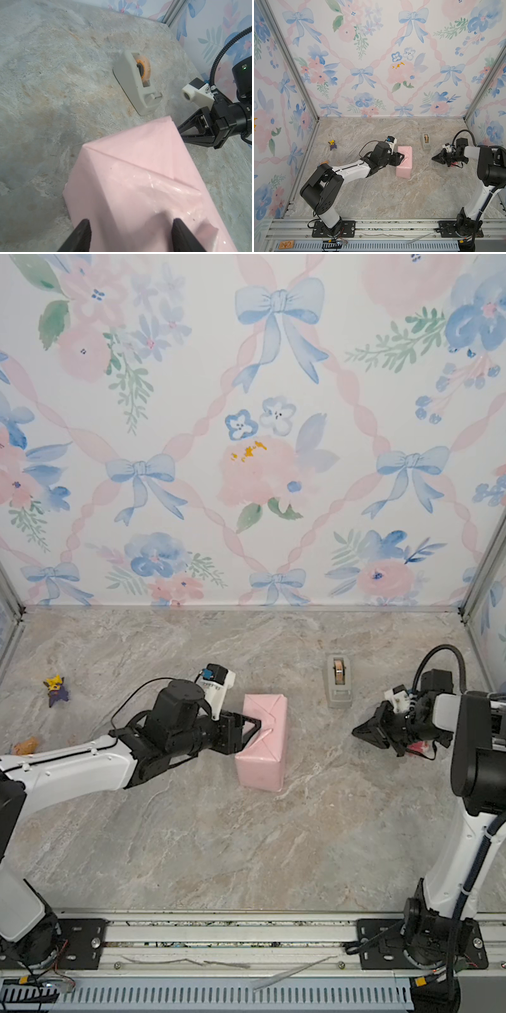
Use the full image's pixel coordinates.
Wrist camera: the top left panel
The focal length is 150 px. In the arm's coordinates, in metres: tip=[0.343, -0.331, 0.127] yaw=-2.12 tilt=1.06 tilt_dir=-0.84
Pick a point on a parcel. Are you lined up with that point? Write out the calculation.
Parcel: pixel (142, 188)
Spot straight below the gripper: (133, 223)
Offset right in the picture ≈ 0.000 m
Offset up in the picture ≈ 0.017 m
Picture right, in the arm's axes = (cos(yaw), sin(yaw)) = (cos(-2.12), sin(-2.12)) = (-0.522, -0.853)
Picture up, in the arm's axes = (-sin(yaw), cos(yaw)) = (0.853, -0.522)
Move = offset right × picture right + offset up × picture up = 0.000 × (-0.522, -0.853) + 0.017 × (0.853, -0.522) = (0.015, -0.009) m
Target = tip + move = (0.343, -0.331) + (0.015, -0.009) = (0.358, -0.340) m
Distance to move = √(0.015² + (-0.009)²) = 0.017 m
Lined up (within 0.02 m)? 0.017 < 0.02, so yes
